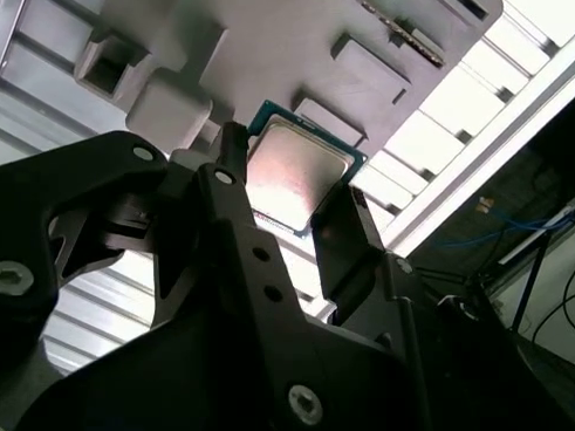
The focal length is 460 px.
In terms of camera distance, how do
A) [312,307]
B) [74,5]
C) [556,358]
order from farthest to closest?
[556,358] → [312,307] → [74,5]

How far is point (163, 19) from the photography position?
30.1cm

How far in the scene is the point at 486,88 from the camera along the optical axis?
1.125 ft

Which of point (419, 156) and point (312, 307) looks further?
point (312, 307)

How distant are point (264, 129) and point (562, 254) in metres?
1.43

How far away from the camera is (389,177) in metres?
0.38

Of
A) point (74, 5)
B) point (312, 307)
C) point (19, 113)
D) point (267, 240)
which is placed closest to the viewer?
point (267, 240)

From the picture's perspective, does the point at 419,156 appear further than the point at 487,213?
No

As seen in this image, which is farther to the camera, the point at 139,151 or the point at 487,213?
the point at 487,213

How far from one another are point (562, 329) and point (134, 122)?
5.462 ft

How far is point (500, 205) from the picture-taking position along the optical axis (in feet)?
4.70

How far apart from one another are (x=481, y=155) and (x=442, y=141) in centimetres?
3.6

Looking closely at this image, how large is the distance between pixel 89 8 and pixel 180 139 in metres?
0.17

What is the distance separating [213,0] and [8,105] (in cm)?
17.8

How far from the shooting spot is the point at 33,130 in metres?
0.35

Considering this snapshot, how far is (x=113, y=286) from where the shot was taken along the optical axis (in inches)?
17.11

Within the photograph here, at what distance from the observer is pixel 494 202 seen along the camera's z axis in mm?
1426

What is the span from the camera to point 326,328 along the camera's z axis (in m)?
0.09

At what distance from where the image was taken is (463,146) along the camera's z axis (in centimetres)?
36.7

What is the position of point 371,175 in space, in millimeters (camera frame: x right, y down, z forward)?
(67, -33, 378)

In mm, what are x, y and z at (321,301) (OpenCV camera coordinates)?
(32, 83, 452)

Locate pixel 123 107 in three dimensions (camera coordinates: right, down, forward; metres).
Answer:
(-0.121, -0.080, 0.333)
